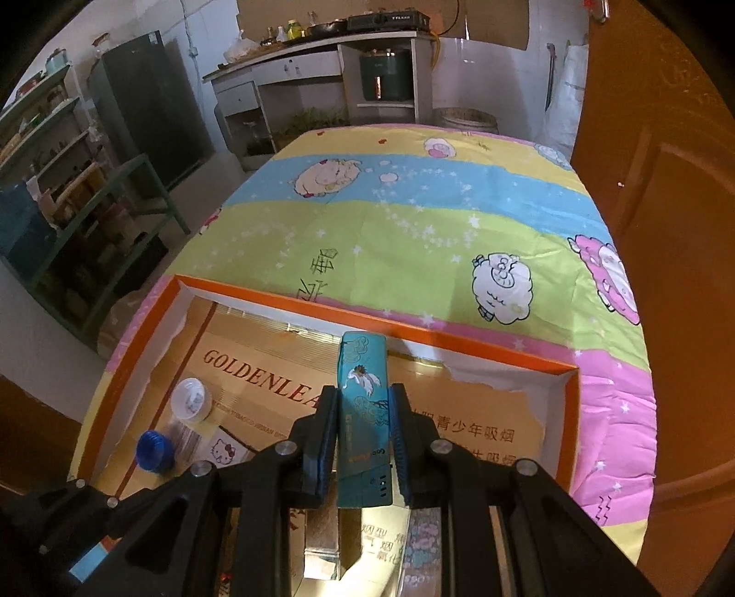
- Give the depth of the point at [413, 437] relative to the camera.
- That's 85 mm.
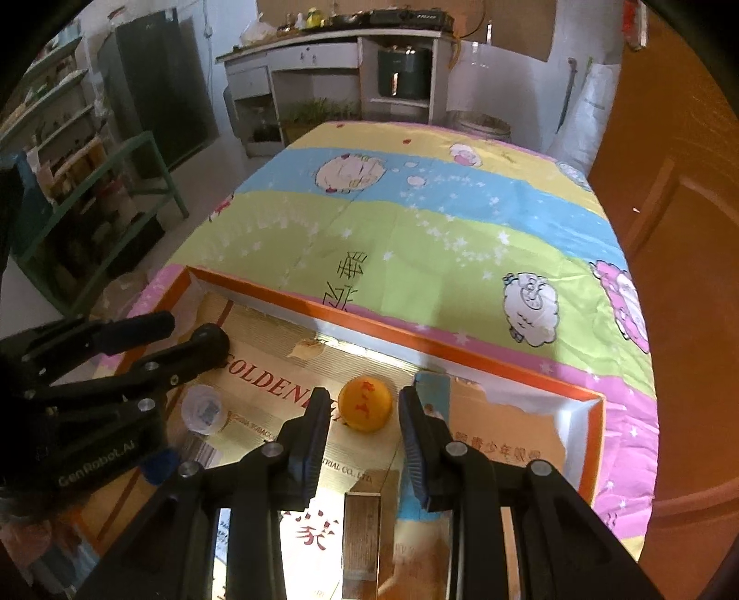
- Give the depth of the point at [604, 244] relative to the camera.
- That's 237 mm.
